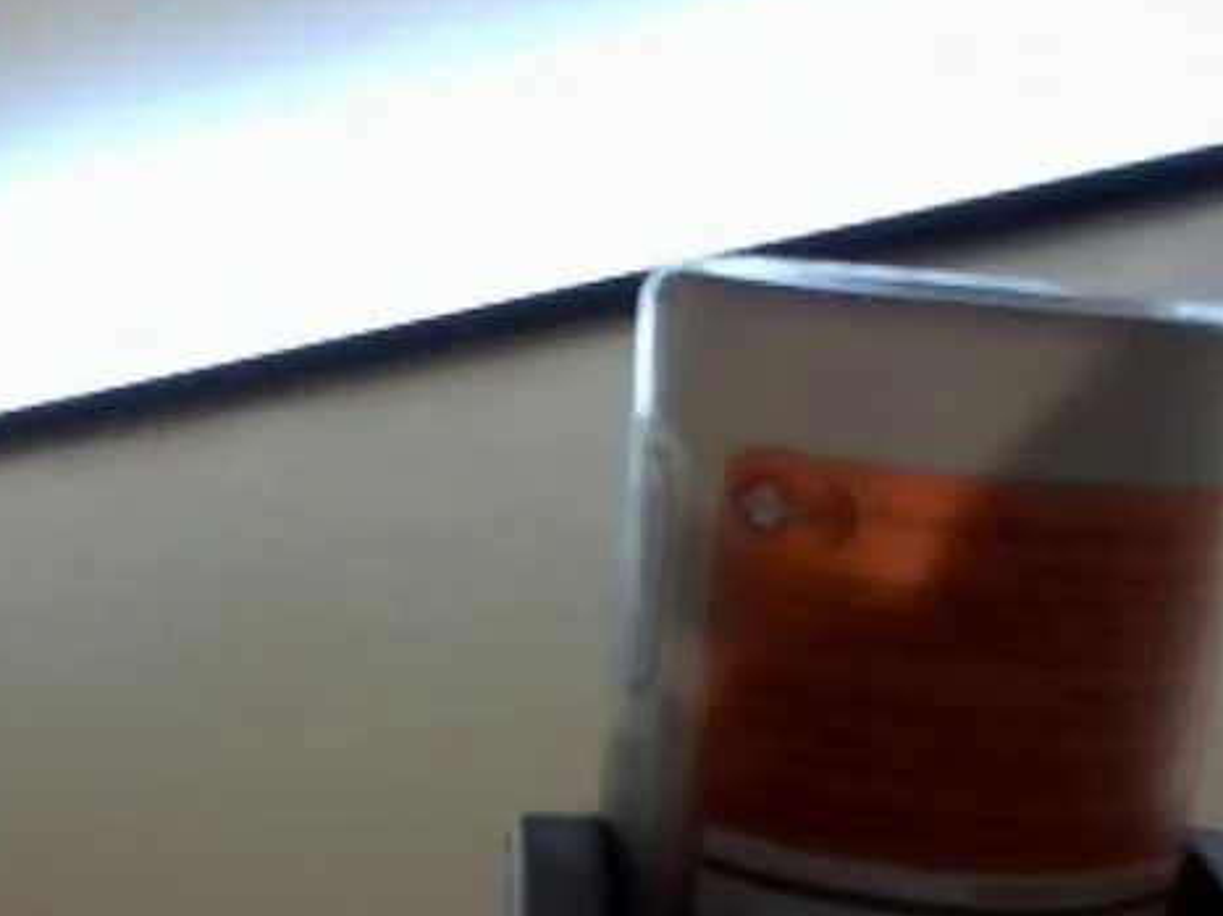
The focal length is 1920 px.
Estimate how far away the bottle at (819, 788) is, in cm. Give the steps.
Real size ≈ 4.3 cm
Opposite edges: (614, 764), (1185, 831)
Apparent size = √((1185 - 614)² + (831 - 764)²) = 575 px
Distance from the camera = focal length · real size / apparent size = 1920 · 4.3 / 575 = 14.4 cm
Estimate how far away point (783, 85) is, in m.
0.535
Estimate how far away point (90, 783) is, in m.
0.576
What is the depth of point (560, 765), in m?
0.538
